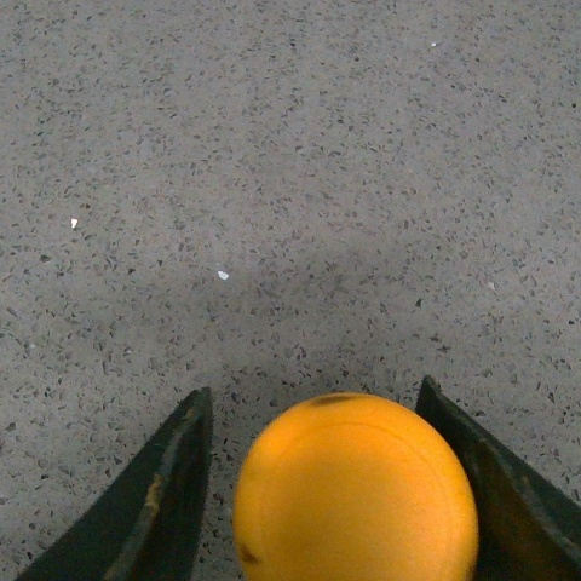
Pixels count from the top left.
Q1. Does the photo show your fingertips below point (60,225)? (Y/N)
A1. Y.

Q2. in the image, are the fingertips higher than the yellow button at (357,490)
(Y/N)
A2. Y.

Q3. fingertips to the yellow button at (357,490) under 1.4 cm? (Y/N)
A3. N.

